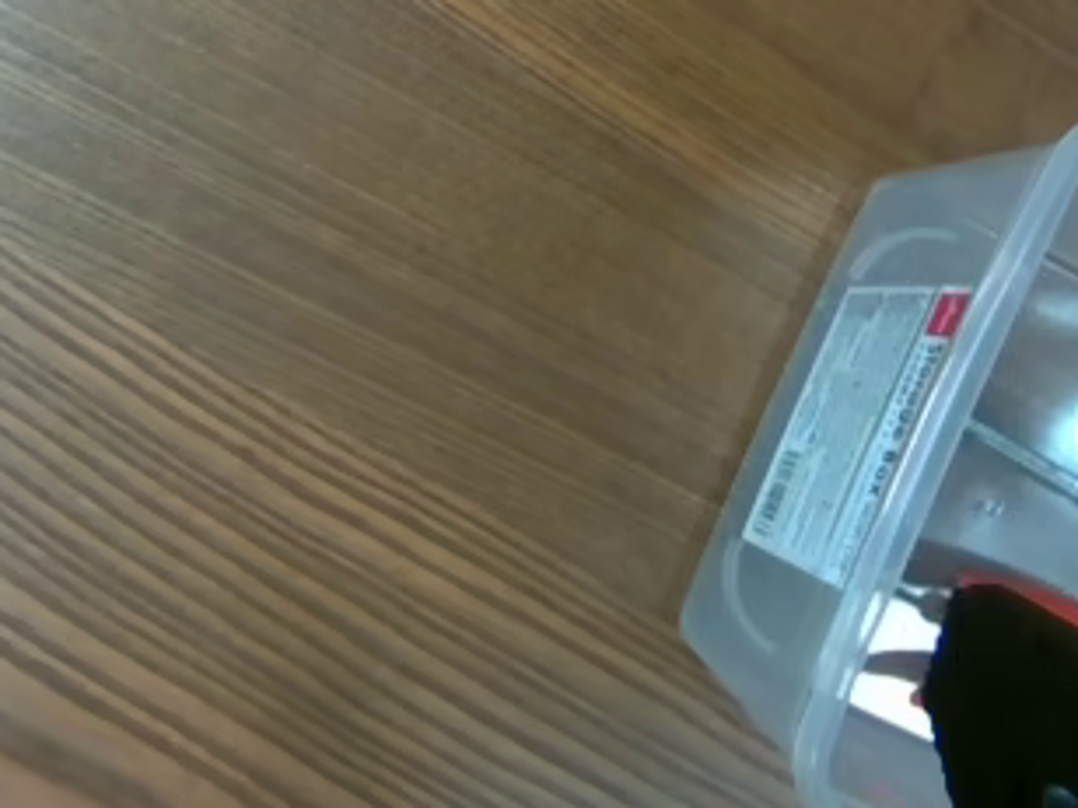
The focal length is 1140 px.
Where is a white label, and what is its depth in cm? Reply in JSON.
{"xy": [897, 323], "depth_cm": 29.6}
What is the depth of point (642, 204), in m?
0.35
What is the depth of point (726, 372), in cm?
35.1
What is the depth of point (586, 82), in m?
0.34
